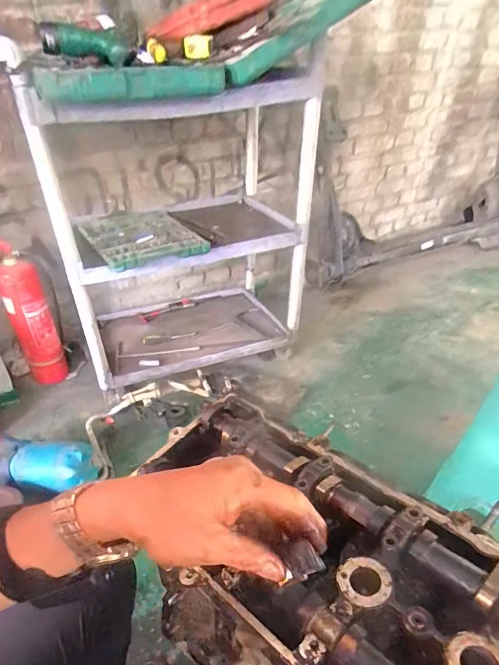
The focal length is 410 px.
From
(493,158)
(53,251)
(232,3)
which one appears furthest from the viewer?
(493,158)

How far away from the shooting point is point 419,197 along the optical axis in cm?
236.7

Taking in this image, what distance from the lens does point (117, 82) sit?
3.142 feet

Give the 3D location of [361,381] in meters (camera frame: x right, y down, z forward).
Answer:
(0.370, 0.193, 1.422)

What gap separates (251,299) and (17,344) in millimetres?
875

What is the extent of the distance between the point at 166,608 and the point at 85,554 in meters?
0.348

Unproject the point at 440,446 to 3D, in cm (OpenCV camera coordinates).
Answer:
(53.1, 33.9, 114.6)

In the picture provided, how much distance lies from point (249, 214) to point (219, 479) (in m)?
1.339

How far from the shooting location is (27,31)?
1.285 m

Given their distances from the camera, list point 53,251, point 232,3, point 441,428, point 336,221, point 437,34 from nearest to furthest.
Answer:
point 232,3 < point 441,428 < point 53,251 < point 336,221 < point 437,34

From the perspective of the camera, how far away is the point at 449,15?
82.06 inches

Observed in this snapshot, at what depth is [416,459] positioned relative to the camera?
3.593 feet

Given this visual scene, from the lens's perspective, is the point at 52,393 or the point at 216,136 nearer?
the point at 52,393

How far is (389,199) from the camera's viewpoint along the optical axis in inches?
89.67

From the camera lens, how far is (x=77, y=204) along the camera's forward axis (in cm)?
152.4

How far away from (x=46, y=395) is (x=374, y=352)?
1141 mm

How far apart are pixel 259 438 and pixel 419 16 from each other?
6.777 ft

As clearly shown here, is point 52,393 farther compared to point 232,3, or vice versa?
point 52,393

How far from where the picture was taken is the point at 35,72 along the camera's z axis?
89.9cm

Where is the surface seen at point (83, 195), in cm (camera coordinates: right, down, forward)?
(-56.8, -41.3, 154.2)

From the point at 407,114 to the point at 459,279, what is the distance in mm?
707

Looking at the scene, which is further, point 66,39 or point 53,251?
point 53,251

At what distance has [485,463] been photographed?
81.3cm
